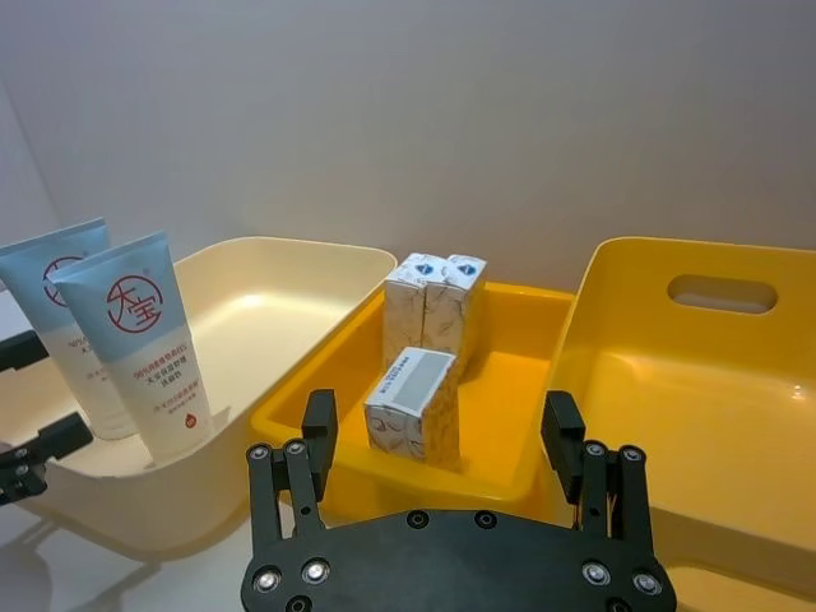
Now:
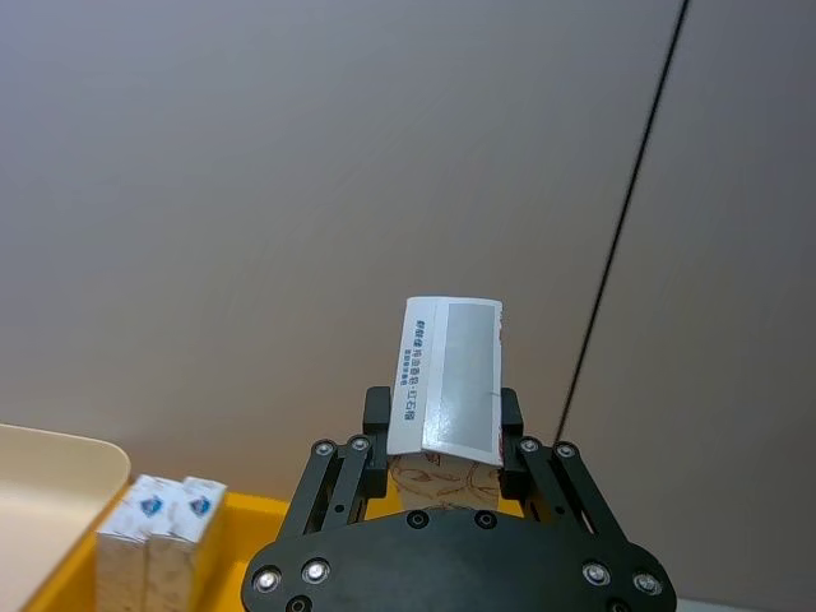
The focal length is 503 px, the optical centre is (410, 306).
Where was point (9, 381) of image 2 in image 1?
[303, 198]
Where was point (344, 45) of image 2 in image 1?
out of view
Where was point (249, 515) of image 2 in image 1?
[506, 298]
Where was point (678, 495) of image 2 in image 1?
out of view
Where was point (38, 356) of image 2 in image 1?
[324, 170]
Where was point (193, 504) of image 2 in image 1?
[460, 267]
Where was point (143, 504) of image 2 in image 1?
[418, 267]
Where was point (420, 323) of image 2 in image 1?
out of view
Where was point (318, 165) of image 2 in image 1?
out of view
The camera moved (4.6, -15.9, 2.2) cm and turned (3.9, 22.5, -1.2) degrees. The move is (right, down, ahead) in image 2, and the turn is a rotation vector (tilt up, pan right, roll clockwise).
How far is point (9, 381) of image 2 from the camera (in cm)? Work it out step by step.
Same point in image 1: (303, 198)
Lens distortion: small
With the camera's turn undone = (303, 198) rotated by (-3.9, -22.5, 1.2) degrees = (70, 212)
Parallax in y = 212 - 381 = -169 px
Pixels from centre = 212 - 306 = -94 px
Depth = (focal length · move down - pixels from centre · move ahead) / parallax = (503 · (-15.9) - (-94) · 2.2) / (-169) = (-7997.7 - (-206.8)) / (-169) = -7790.9 / (-169) = 46.1 cm
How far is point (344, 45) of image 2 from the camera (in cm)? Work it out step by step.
Same point in image 1: out of view, so can't triangulate
Depth by eye ≈ 32.5 cm
